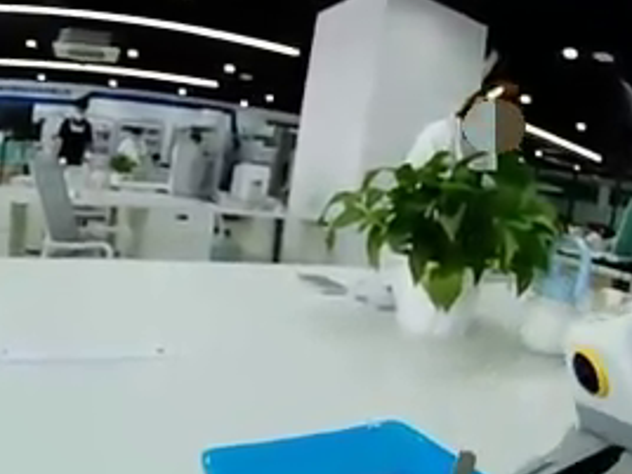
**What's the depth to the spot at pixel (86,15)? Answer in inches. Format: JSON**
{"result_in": 169.0}

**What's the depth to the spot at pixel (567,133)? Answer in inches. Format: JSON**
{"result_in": 188.9}

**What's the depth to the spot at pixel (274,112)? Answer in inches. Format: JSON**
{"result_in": 213.6}

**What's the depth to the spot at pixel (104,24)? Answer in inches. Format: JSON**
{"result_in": 182.4}

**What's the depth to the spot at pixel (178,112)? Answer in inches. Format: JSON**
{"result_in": 202.3}

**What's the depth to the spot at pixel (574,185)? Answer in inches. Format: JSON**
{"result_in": 185.5}

